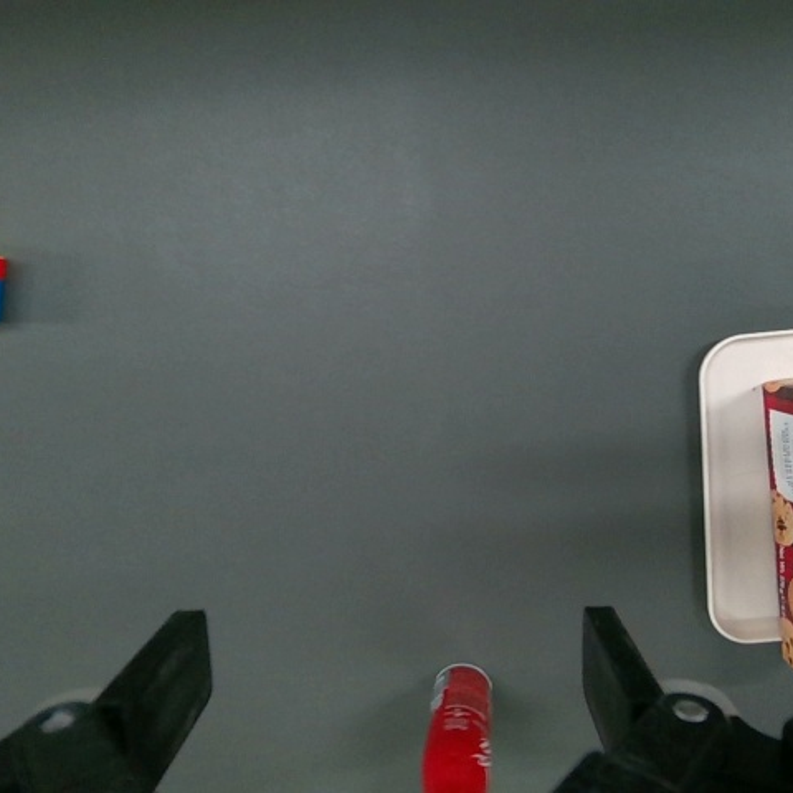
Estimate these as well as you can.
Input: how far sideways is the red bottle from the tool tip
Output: right by 2.7 cm
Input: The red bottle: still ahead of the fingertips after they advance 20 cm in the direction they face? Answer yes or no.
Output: yes
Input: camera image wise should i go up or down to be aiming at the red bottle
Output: down
